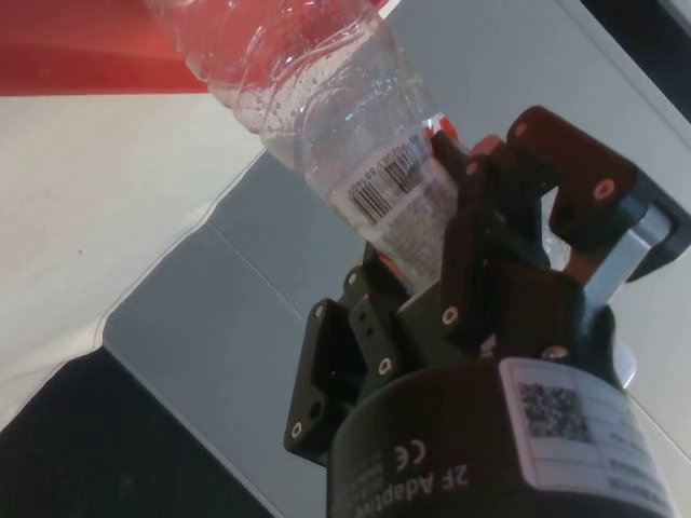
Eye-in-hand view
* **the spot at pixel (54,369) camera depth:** 0.81m
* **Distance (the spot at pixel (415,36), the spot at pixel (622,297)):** 0.63m
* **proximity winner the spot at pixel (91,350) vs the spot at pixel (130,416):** the spot at pixel (91,350)
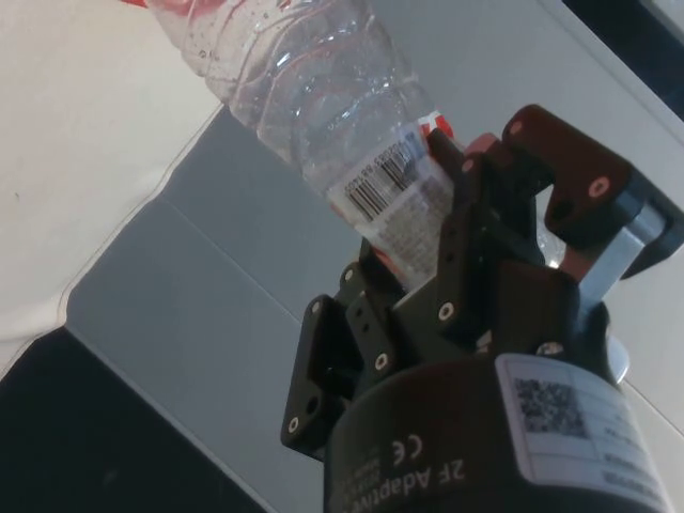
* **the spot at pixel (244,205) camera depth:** 1.36m
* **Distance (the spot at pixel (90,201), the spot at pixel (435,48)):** 0.81m
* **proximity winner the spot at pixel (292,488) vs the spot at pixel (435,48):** the spot at pixel (435,48)
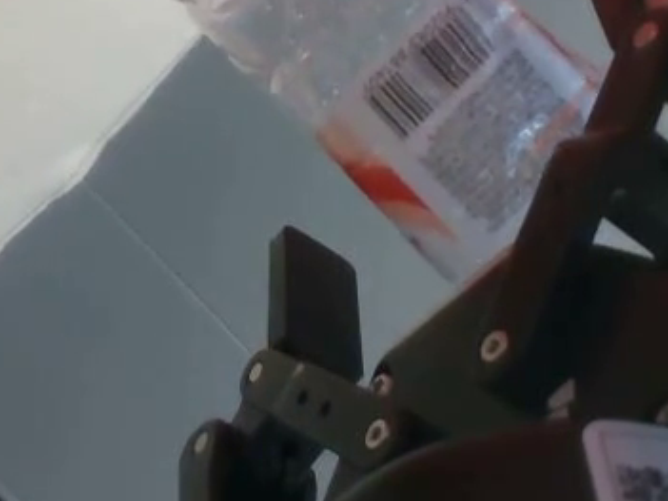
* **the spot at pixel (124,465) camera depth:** 1.50m
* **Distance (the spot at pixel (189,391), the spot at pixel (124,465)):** 0.14m
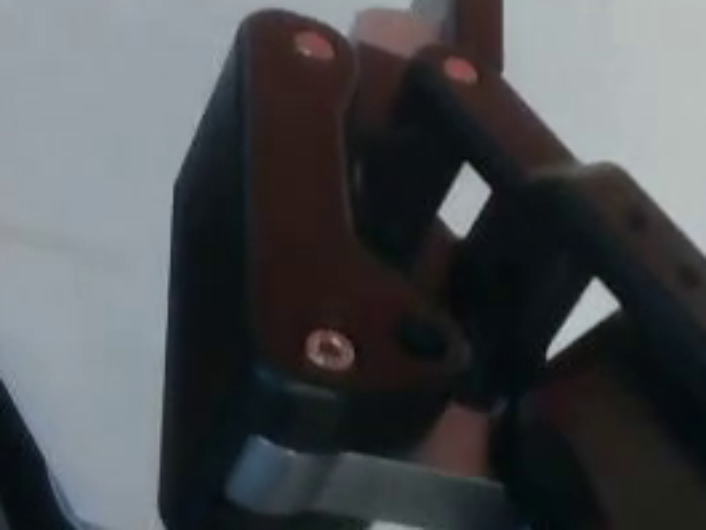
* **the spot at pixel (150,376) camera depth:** 0.81m
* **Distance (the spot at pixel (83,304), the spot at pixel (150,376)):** 0.06m
